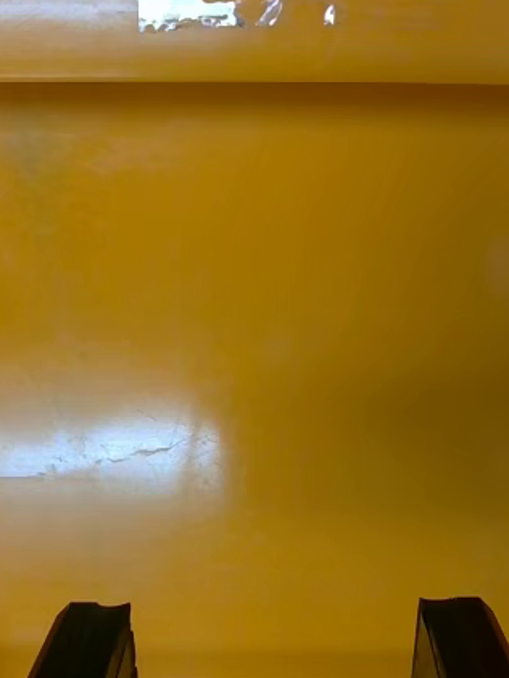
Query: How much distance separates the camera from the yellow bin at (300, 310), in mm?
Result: Looks like 193 millimetres.
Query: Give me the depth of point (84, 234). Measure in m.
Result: The camera is 0.185 metres from point (84, 234).
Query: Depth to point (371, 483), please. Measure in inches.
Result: Around 8.8 inches.
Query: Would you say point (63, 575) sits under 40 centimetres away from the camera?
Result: yes
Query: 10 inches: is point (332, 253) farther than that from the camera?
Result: no
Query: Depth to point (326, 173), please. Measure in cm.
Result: That's 17.3 centimetres.
